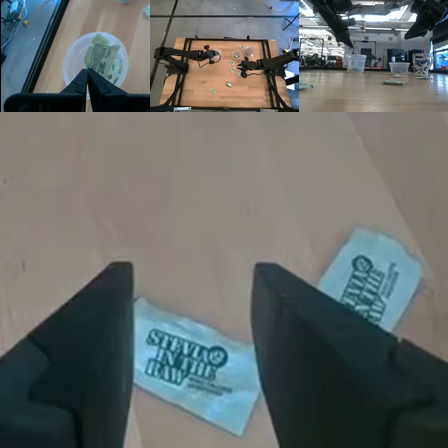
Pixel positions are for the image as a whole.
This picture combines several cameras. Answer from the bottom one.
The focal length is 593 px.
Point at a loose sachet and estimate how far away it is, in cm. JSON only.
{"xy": [198, 364], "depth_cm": 23.7}
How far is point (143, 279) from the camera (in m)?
0.258
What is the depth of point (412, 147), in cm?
29.4
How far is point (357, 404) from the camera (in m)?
0.068
